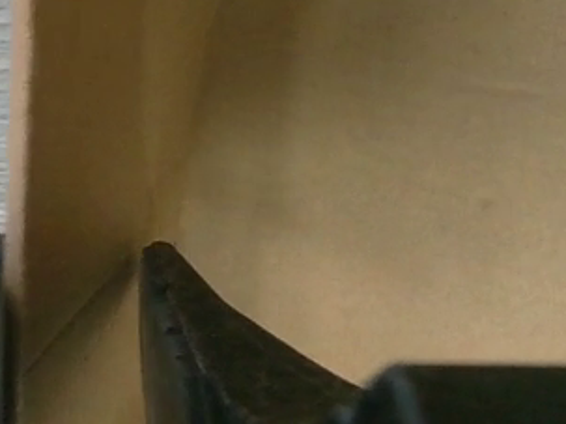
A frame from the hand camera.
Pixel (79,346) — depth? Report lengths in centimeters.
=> Roughly 13.5 centimeters from the viewpoint.
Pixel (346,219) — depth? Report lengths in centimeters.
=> Roughly 16.3 centimeters from the viewpoint.
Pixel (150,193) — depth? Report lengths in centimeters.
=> Roughly 14.8 centimeters from the viewpoint.
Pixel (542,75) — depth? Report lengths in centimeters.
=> Roughly 14.3 centimeters from the viewpoint.
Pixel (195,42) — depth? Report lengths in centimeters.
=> Roughly 14.6 centimeters from the viewpoint.
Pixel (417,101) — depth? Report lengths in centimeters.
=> Roughly 15.0 centimeters from the viewpoint.
